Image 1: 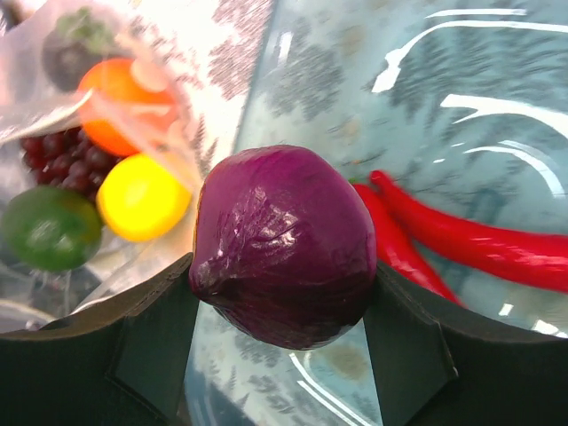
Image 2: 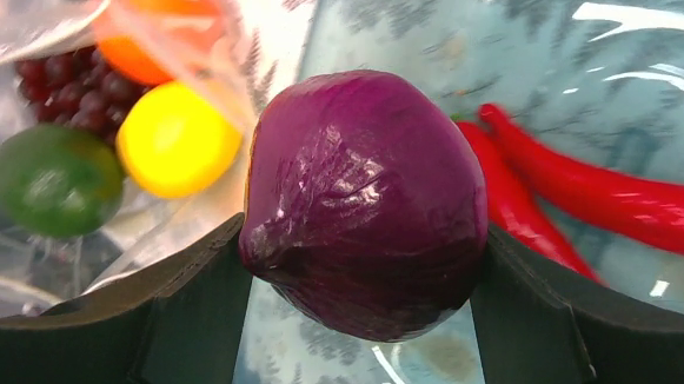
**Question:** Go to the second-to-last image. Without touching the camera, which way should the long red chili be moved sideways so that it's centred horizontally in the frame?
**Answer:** left

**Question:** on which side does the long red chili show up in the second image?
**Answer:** right

